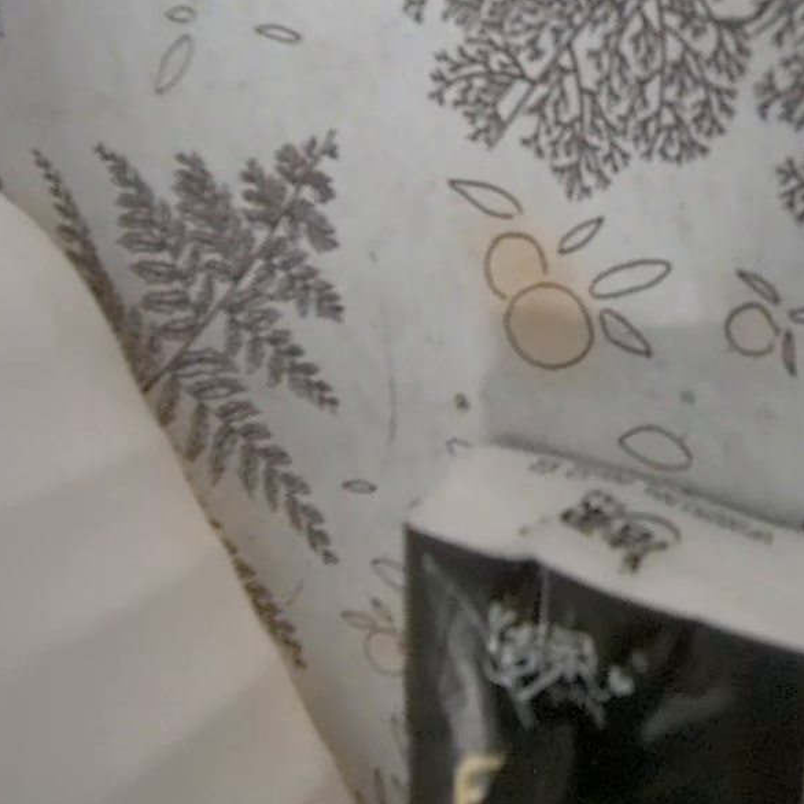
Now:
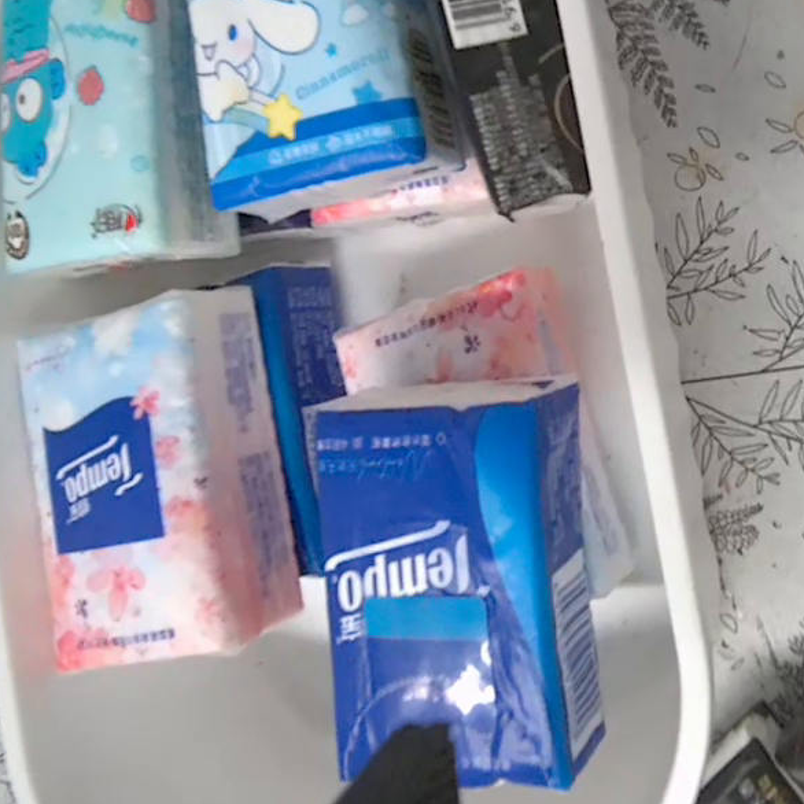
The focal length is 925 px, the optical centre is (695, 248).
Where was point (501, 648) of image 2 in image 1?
out of view
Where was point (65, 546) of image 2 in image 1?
out of view
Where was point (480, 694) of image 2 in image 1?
out of view
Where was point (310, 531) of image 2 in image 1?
out of view
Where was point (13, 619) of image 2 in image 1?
out of view
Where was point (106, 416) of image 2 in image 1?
out of view
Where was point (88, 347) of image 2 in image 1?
out of view
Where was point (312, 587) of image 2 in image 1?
out of view
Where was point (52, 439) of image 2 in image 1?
out of view
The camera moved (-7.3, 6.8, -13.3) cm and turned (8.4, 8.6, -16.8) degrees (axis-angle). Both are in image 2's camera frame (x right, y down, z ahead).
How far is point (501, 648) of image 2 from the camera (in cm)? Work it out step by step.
Same point in image 1: out of view, so can't triangulate
Depth by eye: about 18.2 cm
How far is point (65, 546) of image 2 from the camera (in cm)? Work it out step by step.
Same point in image 1: out of view, so can't triangulate
Depth by eye: about 20.7 cm
